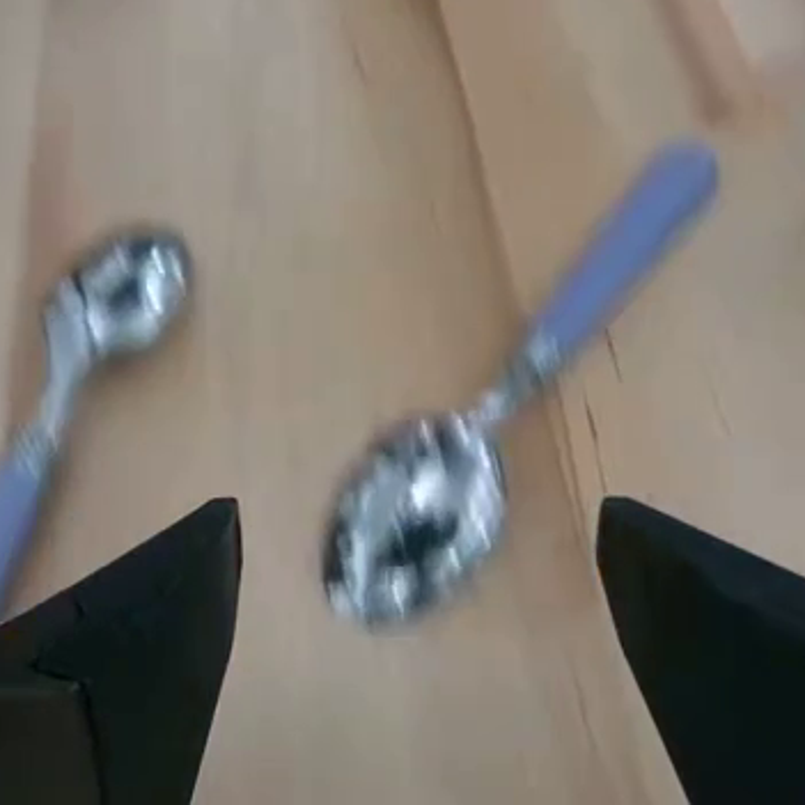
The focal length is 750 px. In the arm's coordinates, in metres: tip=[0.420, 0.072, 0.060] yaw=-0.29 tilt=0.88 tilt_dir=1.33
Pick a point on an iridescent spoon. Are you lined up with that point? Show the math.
Iridescent spoon: pixel (420, 505)
Going straight down, the gripper lands at: (427, 623)
Error right in the image ≈ -0.001 m
Error up in the image ≈ 0.025 m
Image right, in the arm's axes = (cos(yaw), sin(yaw)) = (cos(-0.29), sin(-0.29)) = (0.958, -0.286)
Image up, in the arm's axes = (-sin(yaw), cos(yaw)) = (0.286, 0.958)
Move = error right × image right + error up × image up = -0.001 × (0.958, -0.286) + 0.025 × (0.286, 0.958) = (0.006, 0.024) m
Goal = tip + move = (0.420, 0.072) + (0.006, 0.024) = (0.426, 0.096) m
Distance to move = √(0.006² + 0.024²) = 0.025 m
Lined up (within 0.02 m)? 0.025 ≥ 0.02, so no
